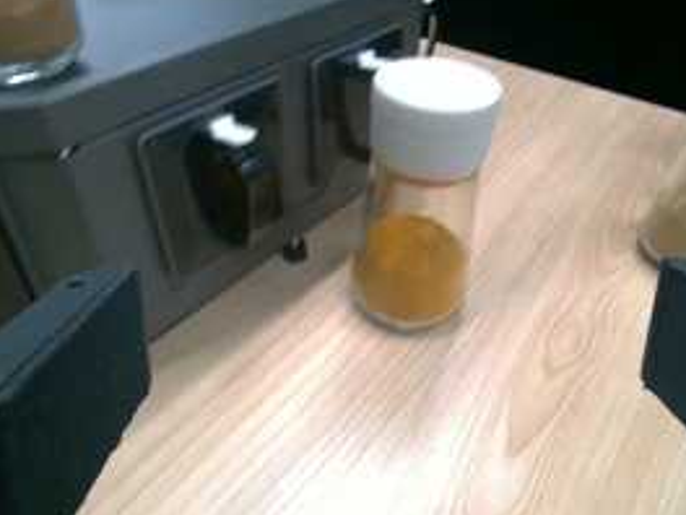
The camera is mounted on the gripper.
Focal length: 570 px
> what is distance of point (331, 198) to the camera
44.0 cm
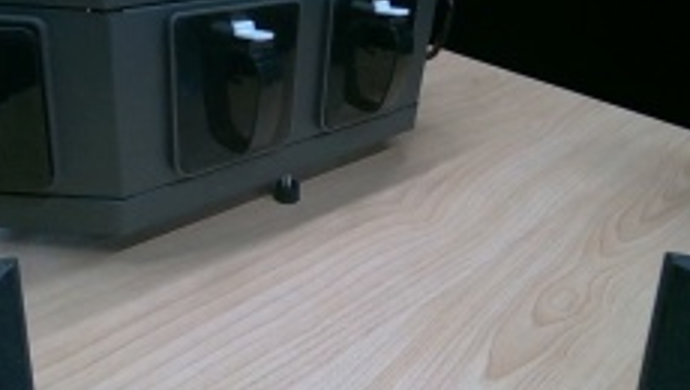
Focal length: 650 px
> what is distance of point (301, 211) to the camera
49.1 cm
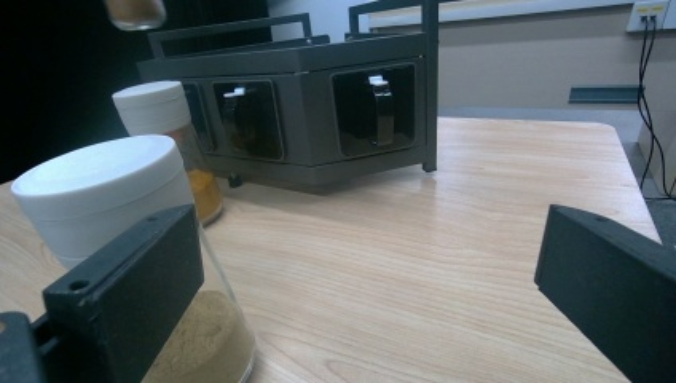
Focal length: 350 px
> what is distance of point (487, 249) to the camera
25.6 cm
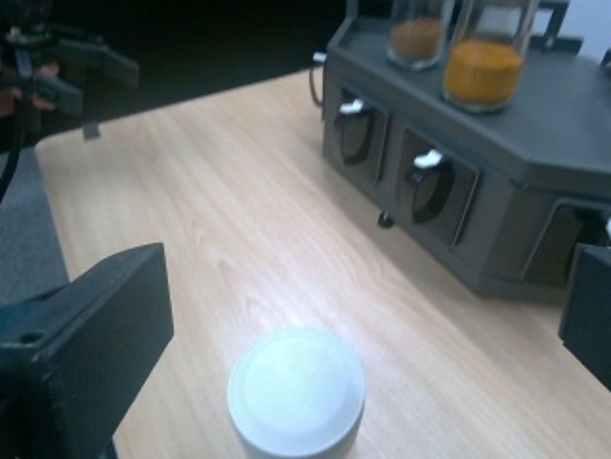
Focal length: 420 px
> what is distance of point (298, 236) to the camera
49.3 cm
